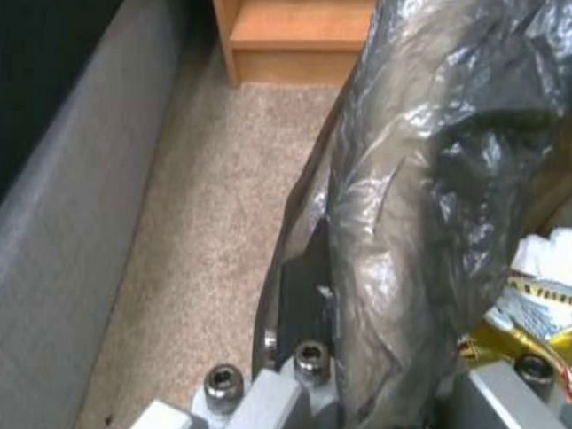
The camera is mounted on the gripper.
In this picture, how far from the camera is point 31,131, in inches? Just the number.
15.1
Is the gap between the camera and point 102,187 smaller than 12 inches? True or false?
False.
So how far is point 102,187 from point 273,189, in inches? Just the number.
8.7
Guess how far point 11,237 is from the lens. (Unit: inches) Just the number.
14.3
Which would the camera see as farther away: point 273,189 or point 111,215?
point 273,189
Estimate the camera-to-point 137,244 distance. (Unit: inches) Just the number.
22.9
